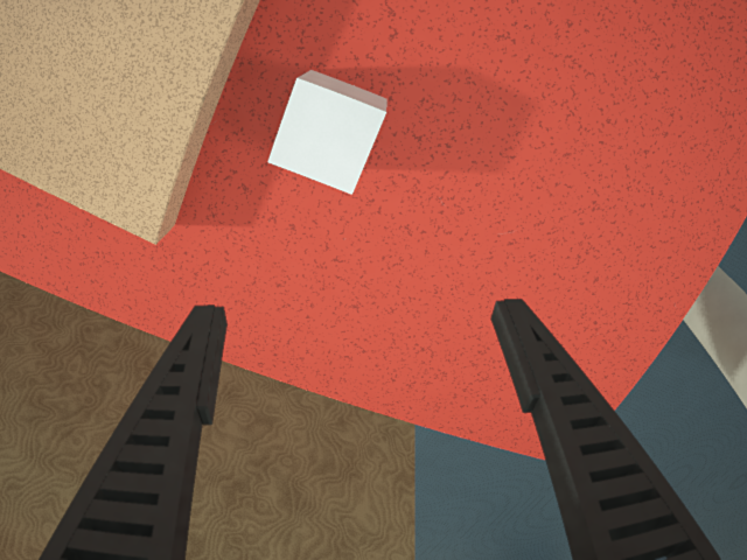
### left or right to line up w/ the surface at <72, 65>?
Left.

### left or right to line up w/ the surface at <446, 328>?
Right.

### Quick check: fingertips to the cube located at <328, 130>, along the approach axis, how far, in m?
0.117 metres.

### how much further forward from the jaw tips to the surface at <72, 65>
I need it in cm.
15.3 centimetres.

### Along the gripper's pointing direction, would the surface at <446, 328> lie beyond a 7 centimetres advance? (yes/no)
Yes.

